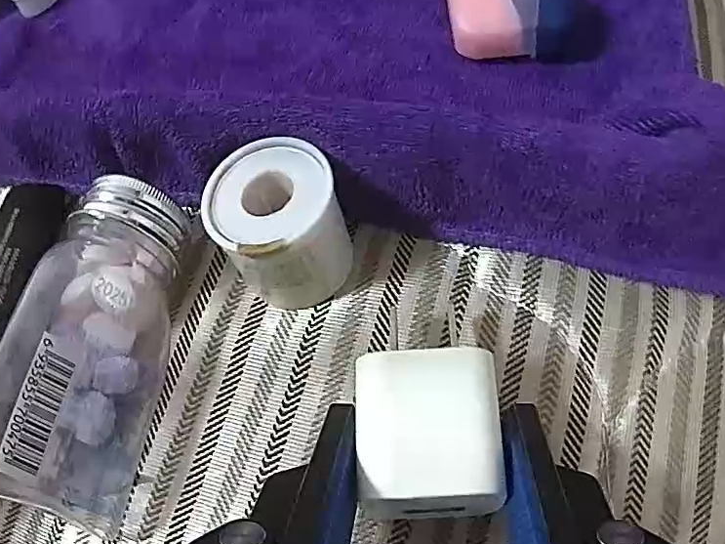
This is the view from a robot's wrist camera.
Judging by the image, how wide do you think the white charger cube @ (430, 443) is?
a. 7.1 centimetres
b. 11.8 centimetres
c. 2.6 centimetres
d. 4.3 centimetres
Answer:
c
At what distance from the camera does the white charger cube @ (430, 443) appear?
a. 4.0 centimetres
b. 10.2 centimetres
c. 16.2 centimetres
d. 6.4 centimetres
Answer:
b
